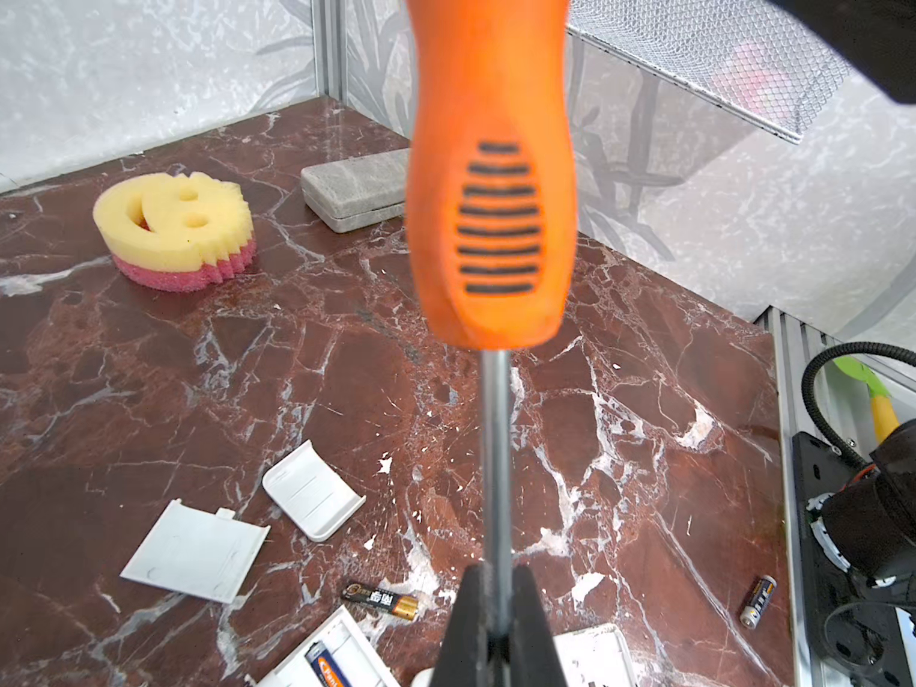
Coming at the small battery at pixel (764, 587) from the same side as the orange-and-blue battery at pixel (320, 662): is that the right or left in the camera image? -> Left.
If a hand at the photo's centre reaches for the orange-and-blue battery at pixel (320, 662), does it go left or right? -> Left.
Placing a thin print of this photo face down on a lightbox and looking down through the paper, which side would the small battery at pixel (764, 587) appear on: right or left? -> Left.
